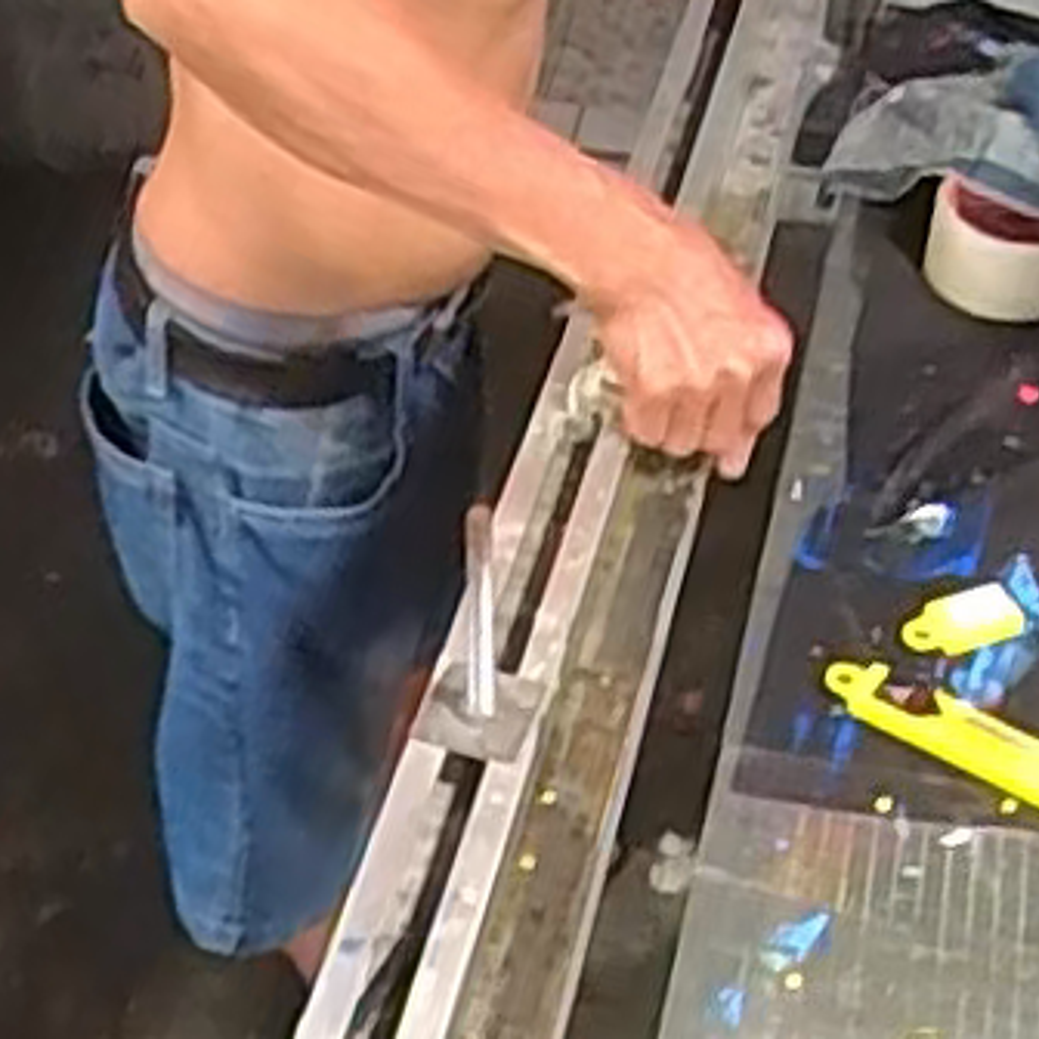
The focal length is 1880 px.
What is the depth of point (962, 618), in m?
0.83
